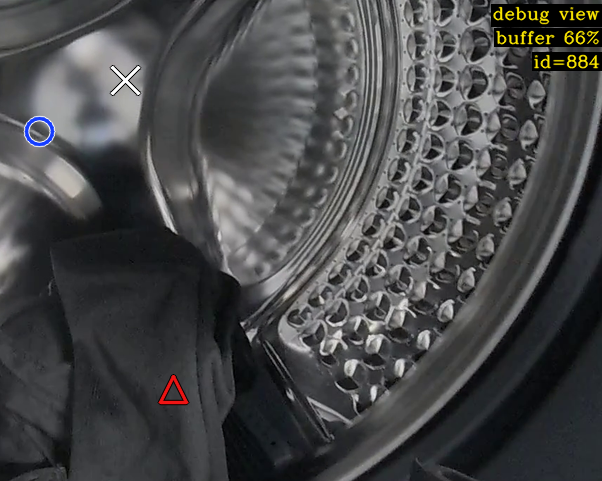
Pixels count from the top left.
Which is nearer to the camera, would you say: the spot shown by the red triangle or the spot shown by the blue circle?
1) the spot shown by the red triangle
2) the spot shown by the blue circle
1)
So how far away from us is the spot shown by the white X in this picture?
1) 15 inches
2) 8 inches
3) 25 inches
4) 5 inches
2)
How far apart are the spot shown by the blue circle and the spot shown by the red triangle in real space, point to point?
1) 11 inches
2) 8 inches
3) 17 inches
2)
